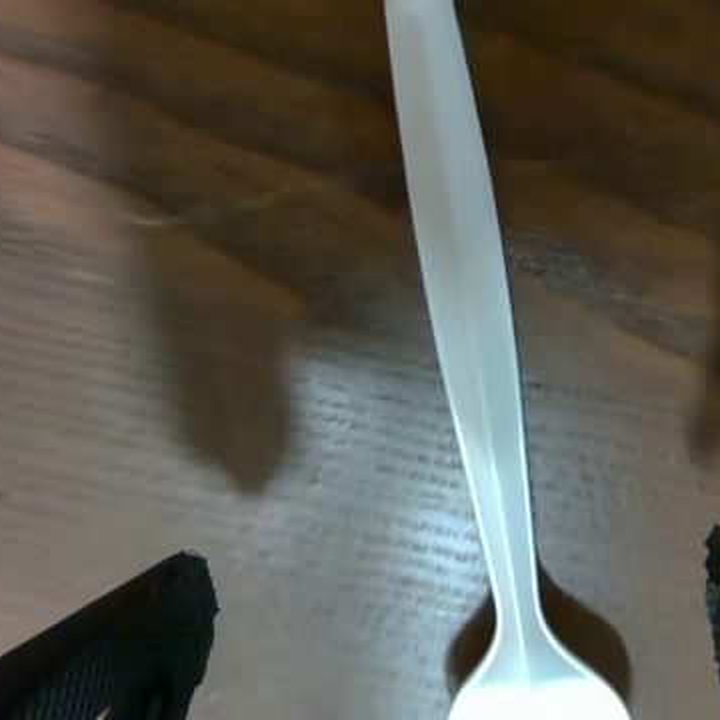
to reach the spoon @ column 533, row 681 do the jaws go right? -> yep
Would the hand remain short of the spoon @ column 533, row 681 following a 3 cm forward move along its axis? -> nope
